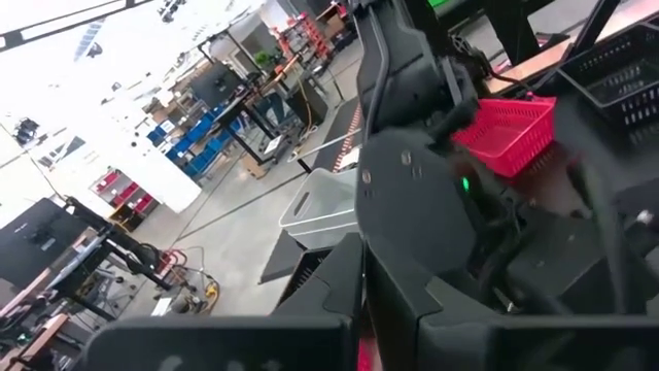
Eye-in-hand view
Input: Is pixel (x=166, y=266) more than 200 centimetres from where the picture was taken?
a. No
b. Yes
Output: b. Yes
